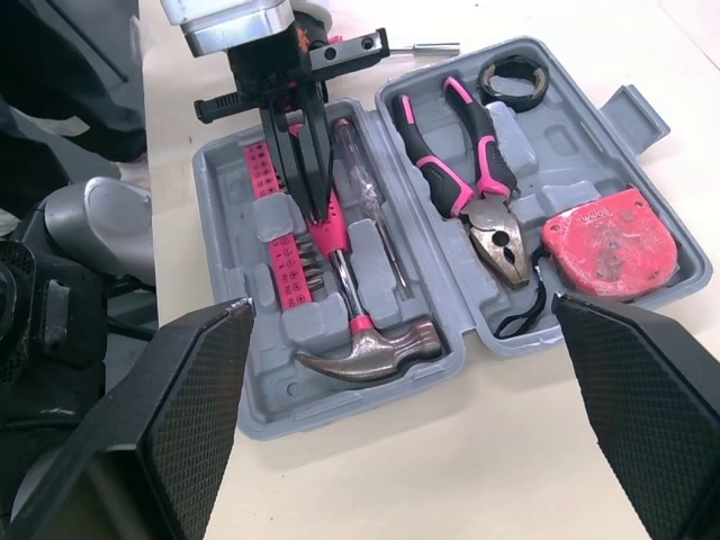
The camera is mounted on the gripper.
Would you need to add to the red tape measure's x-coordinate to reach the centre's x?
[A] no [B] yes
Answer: [A]
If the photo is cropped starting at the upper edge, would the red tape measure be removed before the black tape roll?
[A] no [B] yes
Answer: [A]
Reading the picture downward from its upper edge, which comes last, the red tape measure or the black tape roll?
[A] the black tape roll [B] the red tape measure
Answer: [B]
